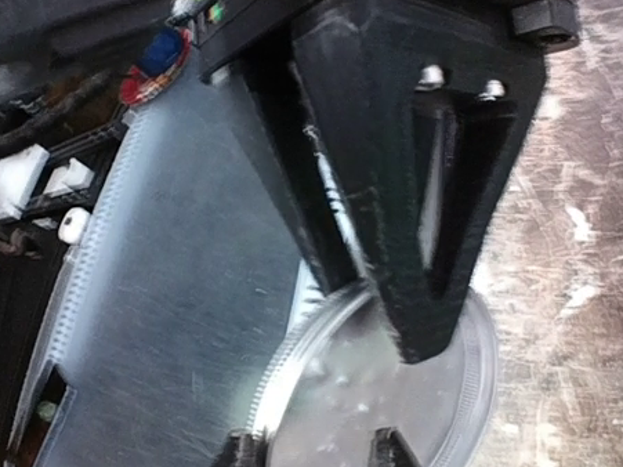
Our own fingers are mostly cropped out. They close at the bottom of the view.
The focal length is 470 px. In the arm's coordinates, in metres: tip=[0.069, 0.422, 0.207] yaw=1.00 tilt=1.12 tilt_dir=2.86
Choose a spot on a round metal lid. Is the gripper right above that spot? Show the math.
Round metal lid: pixel (339, 384)
Spot straight below the gripper: (346, 454)
Gap right in the image ≈ 0.003 m
Gap up in the image ≈ 0.016 m
Image right, in the arm's axes = (cos(yaw), sin(yaw)) = (cos(1.00), sin(1.00)) = (0.540, 0.841)
Image up, in the arm's axes = (-sin(yaw), cos(yaw)) = (-0.841, 0.540)
Move = gap right · image right + gap up · image up = 0.003 · (0.540, 0.841) + 0.016 · (-0.841, 0.540) = (-0.012, 0.011) m
Target = tip + move = (0.069, 0.422) + (-0.012, 0.011) = (0.057, 0.433) m
Length of the move = √((-0.012)² + 0.011²) = 0.016 m
Lined up (within 0.02 m)? 0.016 < 0.02, so yes
